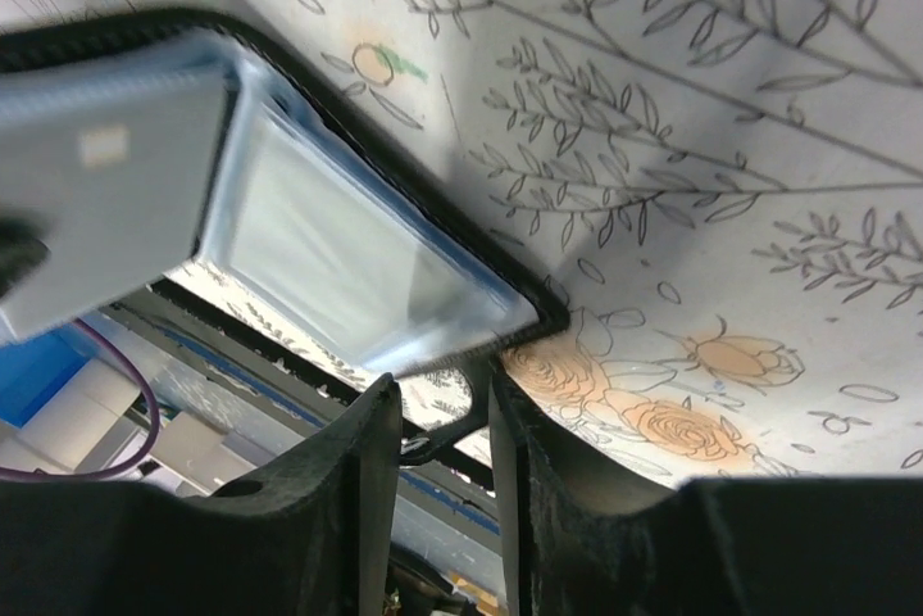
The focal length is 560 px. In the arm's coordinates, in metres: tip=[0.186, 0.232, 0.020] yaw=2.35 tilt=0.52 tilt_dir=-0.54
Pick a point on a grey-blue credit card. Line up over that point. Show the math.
Grey-blue credit card: at (92, 168)
Where the gripper would land: (462, 353)
Gap right in the image ≈ -0.070 m
Gap up in the image ≈ 0.060 m
Image right, in the arm's axes = (cos(yaw), sin(yaw)) = (cos(2.35), sin(2.35)) = (-0.703, 0.711)
Image up, in the arm's axes = (-sin(yaw), cos(yaw)) = (-0.711, -0.703)
Move = gap right * image right + gap up * image up = -0.070 * (-0.703, 0.711) + 0.060 * (-0.711, -0.703) = (0.007, -0.092) m
Goal = tip + move = (0.186, 0.232) + (0.007, -0.092) = (0.193, 0.140) m
Distance to move = sqrt(0.007^2 + (-0.092)^2) = 0.092 m
Lined up before moving (within 0.02 m)? 0.092 >= 0.02, so no
